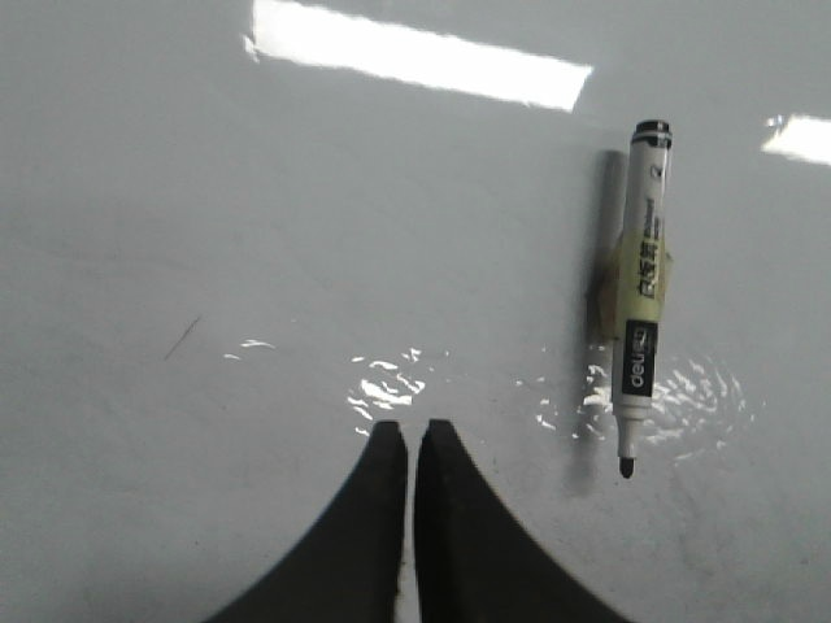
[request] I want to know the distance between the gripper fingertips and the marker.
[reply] 0.153 meters
